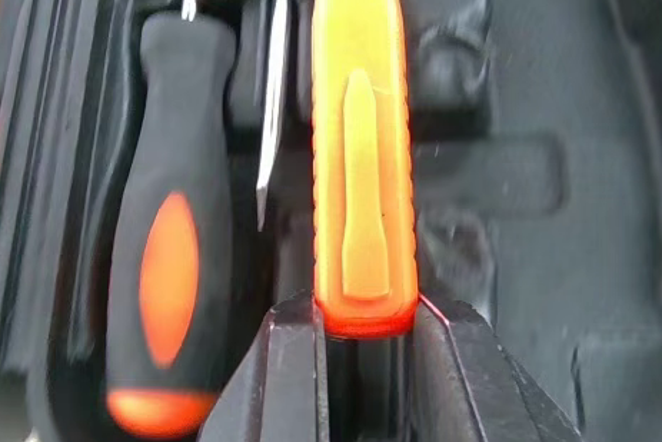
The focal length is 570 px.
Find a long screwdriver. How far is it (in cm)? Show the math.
Pixel: (170, 276)
Opposite edges: (127, 183), (229, 190)
Size in pixels = sqrt((229 - 127)**2 + (190 - 183)**2) = 102 px
Actual size ~ 2.2 cm
Distance from the camera = focal length * actual size / size in pixels = 570 * 2.2 / 102 = 12.3 cm
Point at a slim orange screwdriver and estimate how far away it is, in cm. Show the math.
Pixel: (362, 140)
Opposite edges: (314, 138), (408, 133)
Size in pixels = sqrt((408 - 314)**2 + (138 - 133)**2) = 94 px
Actual size ~ 1.6 cm
Distance from the camera = focal length * actual size / size in pixels = 570 * 1.6 / 94 = 9.7 cm
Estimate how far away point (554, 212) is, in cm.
12.1
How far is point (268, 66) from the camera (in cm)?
12.9
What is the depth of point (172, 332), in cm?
11.0
